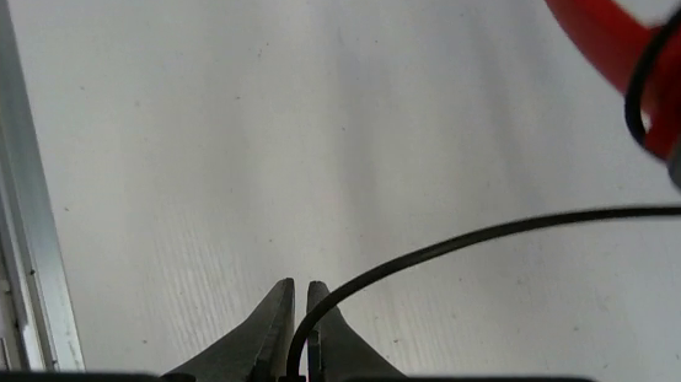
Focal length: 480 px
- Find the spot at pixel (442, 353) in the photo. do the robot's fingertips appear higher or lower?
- higher
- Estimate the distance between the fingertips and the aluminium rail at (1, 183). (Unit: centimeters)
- approx 26.6 centimeters
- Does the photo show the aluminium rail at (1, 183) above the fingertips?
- yes
